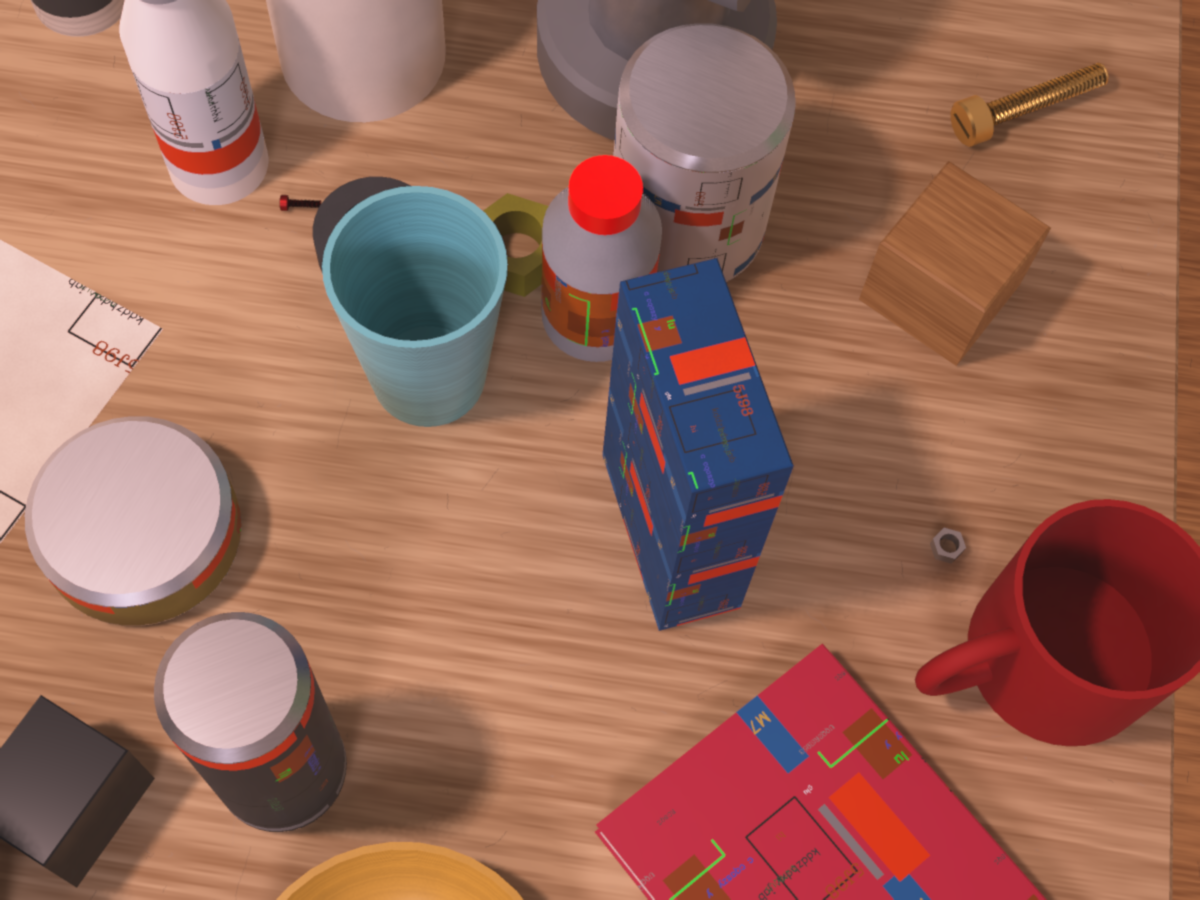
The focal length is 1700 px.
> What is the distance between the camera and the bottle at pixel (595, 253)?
Its depth is about 70.1 cm.
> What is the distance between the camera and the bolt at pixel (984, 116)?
Its depth is about 81.4 cm.
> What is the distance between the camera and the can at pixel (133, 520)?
Its depth is about 70.3 cm.
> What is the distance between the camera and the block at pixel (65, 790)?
Its depth is about 64.3 cm.
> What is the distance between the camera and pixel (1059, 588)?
Its depth is about 74.0 cm.
